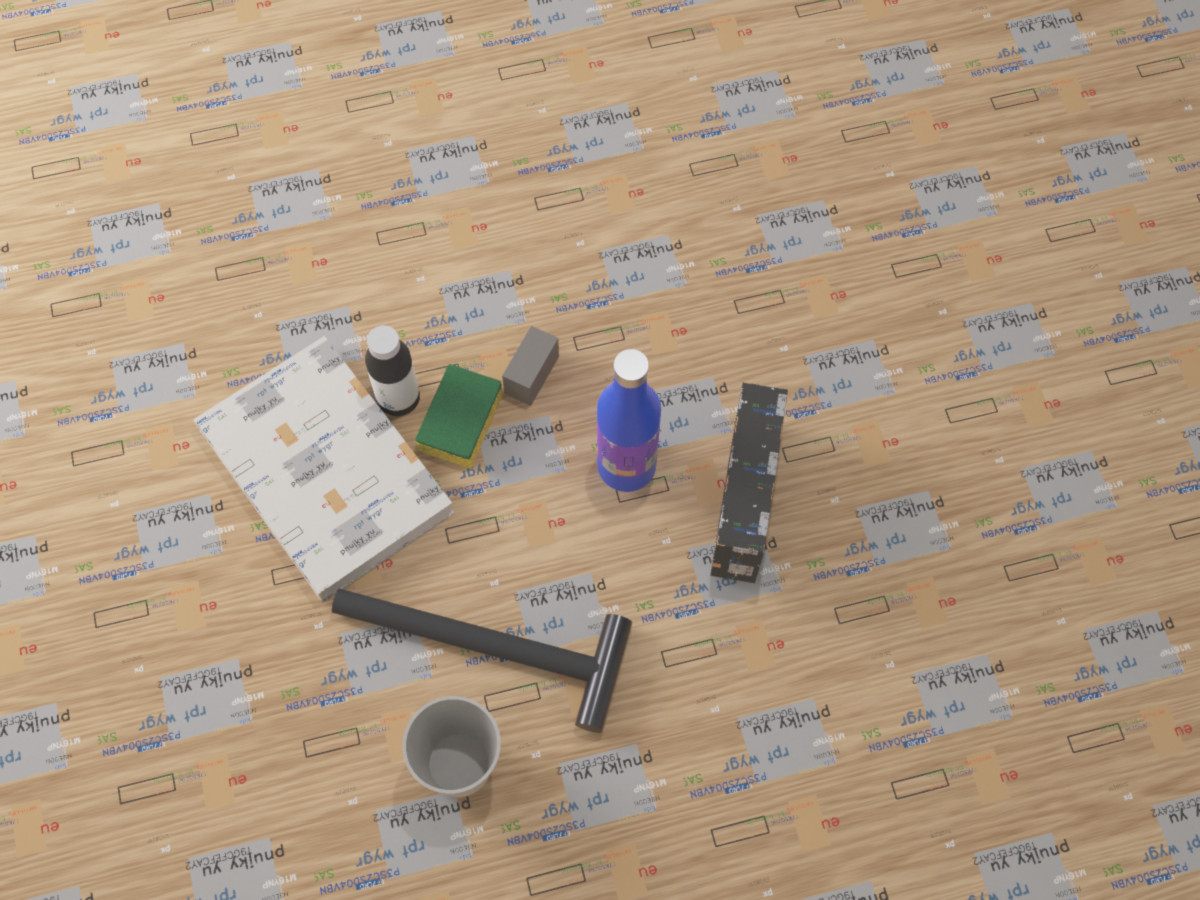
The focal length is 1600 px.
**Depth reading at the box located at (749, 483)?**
about 1.51 m

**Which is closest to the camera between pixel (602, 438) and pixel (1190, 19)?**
pixel (602, 438)

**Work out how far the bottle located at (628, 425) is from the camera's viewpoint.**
about 1.47 m

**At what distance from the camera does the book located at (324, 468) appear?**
about 1.59 m

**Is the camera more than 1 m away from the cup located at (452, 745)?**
yes

